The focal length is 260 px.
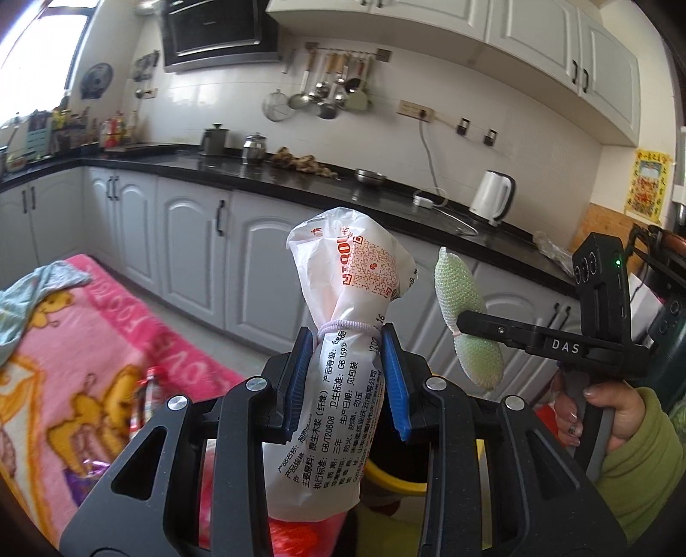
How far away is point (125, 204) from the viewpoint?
0.902 m

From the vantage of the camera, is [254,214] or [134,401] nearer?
[134,401]

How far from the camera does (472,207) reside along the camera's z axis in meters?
1.017

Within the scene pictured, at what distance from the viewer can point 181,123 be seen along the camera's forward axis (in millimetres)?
1250

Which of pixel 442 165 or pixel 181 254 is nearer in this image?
pixel 181 254

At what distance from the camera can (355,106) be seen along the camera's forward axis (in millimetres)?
1009

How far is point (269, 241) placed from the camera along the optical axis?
0.814 m

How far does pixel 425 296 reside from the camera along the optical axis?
0.773 m

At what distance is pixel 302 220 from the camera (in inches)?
30.06

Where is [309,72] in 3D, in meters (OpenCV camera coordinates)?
(-0.168, -1.002, 1.034)

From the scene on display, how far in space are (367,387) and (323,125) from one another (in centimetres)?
129.3

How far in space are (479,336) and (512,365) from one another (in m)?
0.870

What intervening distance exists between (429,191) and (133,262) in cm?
151.7

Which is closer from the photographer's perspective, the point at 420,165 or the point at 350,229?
the point at 350,229

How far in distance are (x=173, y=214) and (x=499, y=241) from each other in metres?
1.214

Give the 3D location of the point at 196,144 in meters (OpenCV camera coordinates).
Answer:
(-0.889, -0.781, 1.288)

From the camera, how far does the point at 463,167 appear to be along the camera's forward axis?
3.548 feet
